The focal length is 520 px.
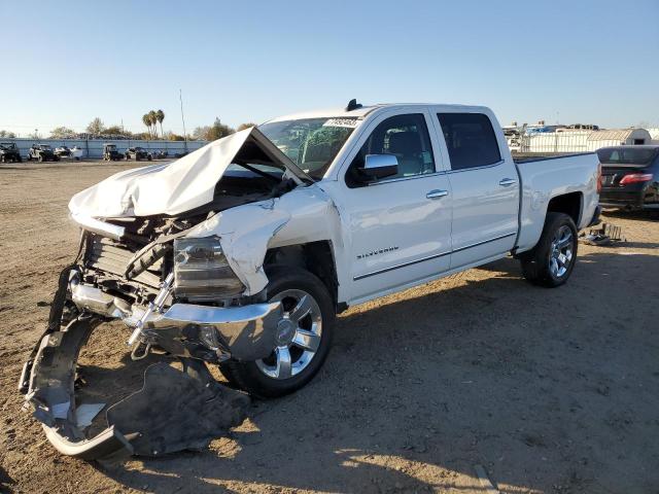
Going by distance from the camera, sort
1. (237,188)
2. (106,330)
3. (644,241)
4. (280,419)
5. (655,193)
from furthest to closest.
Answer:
1. (655,193)
2. (644,241)
3. (106,330)
4. (237,188)
5. (280,419)

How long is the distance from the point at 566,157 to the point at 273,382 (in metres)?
4.93

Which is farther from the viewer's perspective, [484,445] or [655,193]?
[655,193]

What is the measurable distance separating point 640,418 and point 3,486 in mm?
3865

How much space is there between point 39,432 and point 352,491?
2.08 metres

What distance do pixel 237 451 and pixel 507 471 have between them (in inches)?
61.7

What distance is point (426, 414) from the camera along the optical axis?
3.54 meters

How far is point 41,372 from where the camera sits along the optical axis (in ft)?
11.8

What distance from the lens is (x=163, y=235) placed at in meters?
3.42

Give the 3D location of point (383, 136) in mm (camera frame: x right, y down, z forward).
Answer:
(475, -974, 4598)

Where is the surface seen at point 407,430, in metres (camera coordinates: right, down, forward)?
(0.50, 1.18, 3.34)

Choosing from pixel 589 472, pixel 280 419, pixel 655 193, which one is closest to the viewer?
pixel 589 472

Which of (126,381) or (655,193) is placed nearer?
(126,381)

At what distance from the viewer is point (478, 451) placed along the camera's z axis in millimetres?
3123

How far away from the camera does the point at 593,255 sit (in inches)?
326

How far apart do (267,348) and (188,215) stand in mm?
1016

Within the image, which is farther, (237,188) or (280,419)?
(237,188)

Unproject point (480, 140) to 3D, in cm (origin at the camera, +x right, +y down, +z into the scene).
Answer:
(161, -113, 557)

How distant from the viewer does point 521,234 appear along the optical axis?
589 centimetres

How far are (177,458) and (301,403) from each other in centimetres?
93

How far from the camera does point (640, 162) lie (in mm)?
11180

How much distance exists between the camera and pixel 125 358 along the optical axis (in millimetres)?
4414

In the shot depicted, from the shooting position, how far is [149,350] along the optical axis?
152 inches
